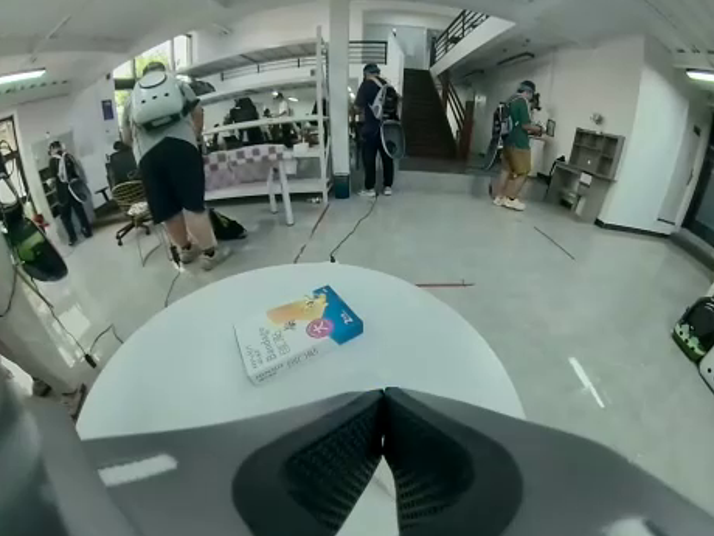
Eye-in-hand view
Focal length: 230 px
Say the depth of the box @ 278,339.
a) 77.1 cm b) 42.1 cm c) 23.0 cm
c

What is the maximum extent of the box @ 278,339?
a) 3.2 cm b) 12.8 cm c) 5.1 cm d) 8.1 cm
b

